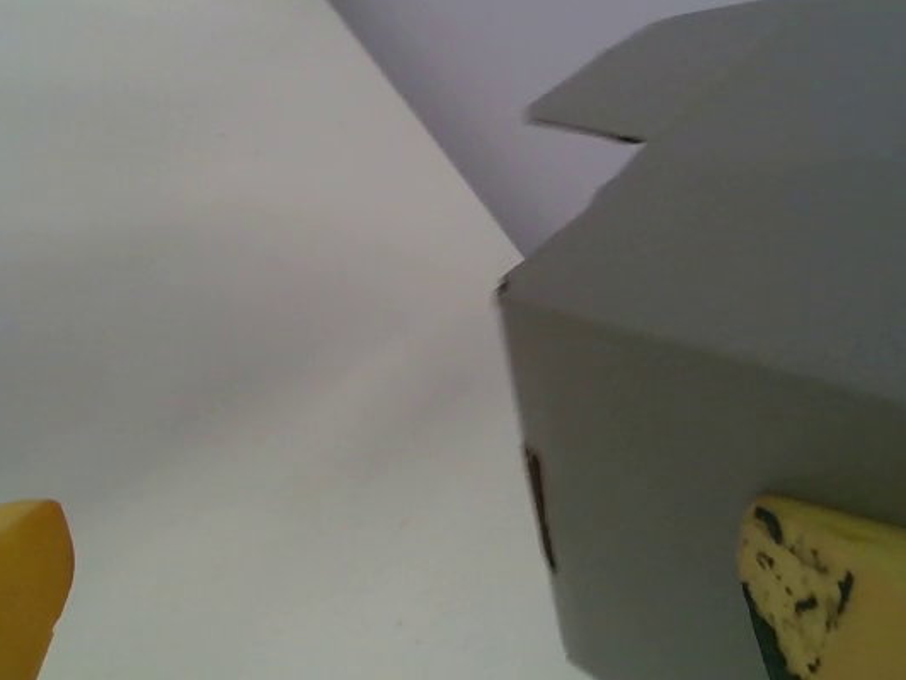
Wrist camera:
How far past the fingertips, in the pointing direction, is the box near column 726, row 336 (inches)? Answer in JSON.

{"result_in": 0.4}

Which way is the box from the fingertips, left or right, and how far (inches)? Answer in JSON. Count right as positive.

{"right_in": 1.7}

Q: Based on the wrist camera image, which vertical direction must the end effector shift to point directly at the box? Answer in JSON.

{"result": "up"}

